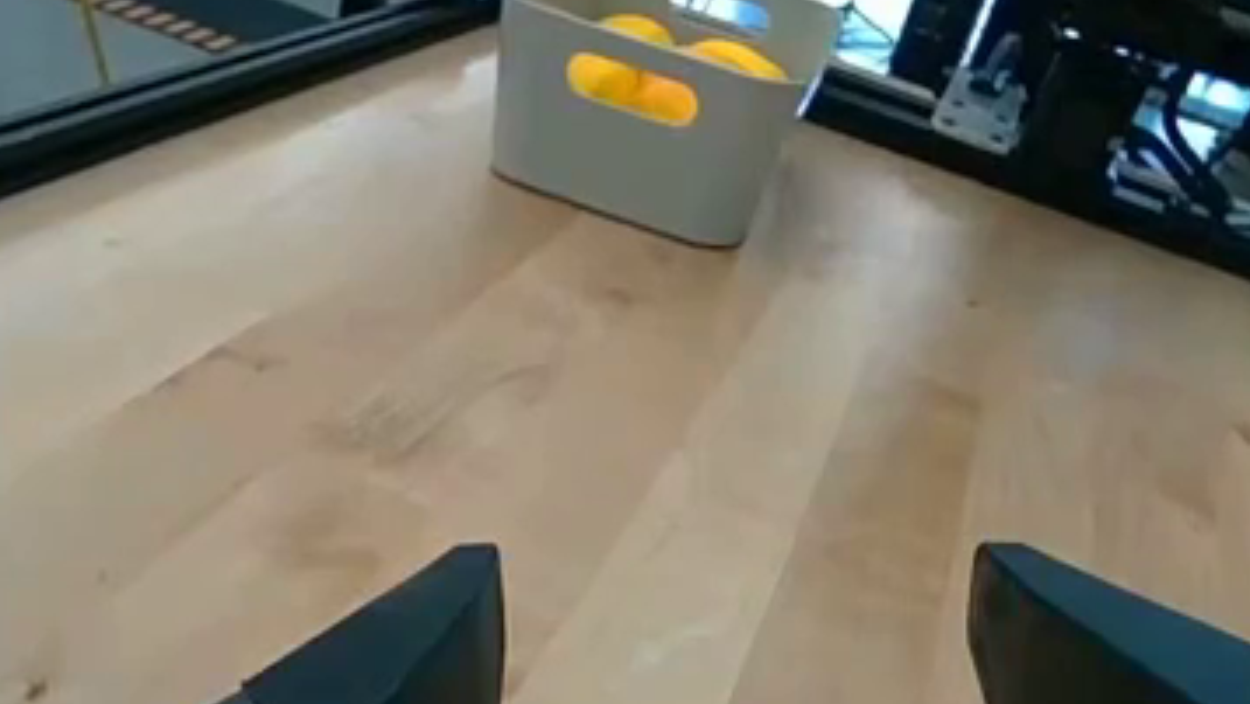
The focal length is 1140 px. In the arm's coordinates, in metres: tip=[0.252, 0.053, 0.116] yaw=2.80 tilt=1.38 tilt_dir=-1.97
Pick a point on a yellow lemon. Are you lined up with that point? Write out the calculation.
Yellow lemon: at (607, 78)
Where the gripper would land if lowered vertically: below the picture
Gap right in the picture ≈ -0.008 m
Gap up in the picture ≈ 0.407 m
Picture right, in the arm's axes = (cos(yaw), sin(yaw)) = (cos(2.80), sin(2.80)) = (-0.942, 0.335)
Picture up, in the arm's axes = (-sin(yaw), cos(yaw)) = (-0.335, -0.942)
Move = gap right × picture right + gap up × picture up = -0.008 × (-0.942, 0.335) + 0.407 × (-0.335, -0.942) = (-0.129, -0.386) m
Target = tip + move = (0.252, 0.053) + (-0.129, -0.386) = (0.123, -0.333) m
Length of the move = √((-0.129)² + (-0.386)²) = 0.407 m
Lined up (within 0.02 m)? 0.407 ≥ 0.02, so no
